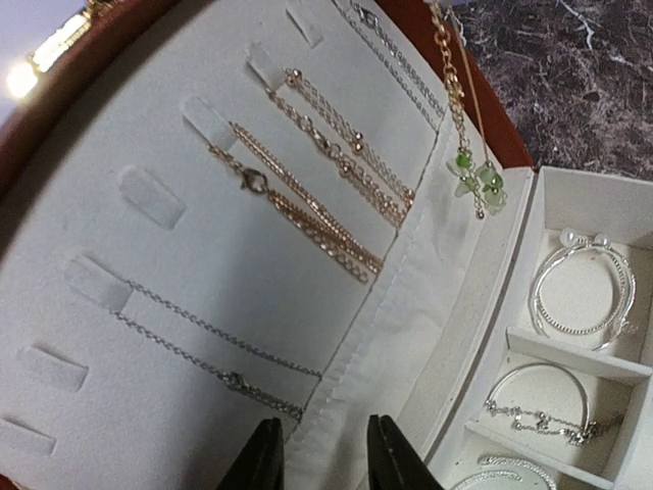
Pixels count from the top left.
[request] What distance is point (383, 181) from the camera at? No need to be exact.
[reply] 128 mm
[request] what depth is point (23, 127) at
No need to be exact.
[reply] 53 mm
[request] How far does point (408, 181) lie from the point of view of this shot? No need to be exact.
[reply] 136 mm
